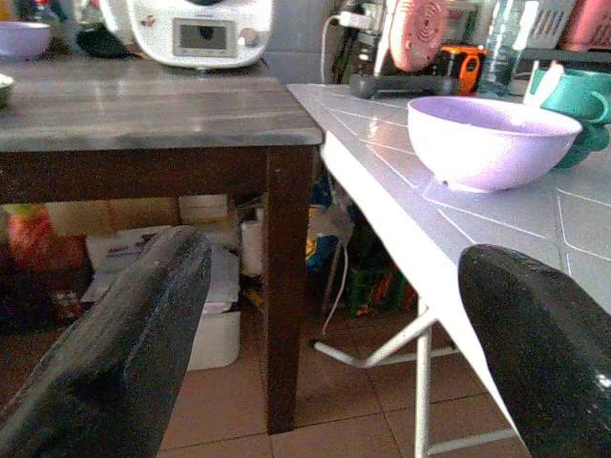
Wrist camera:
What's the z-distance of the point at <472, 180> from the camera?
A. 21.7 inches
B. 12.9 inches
B.

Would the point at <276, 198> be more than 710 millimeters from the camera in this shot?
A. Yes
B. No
B.

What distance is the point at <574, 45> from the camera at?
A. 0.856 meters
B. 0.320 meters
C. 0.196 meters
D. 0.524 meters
A.

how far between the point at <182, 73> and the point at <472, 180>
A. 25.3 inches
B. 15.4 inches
A.

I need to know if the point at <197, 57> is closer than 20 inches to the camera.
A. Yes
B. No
B.

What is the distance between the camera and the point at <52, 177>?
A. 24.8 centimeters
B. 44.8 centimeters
B.

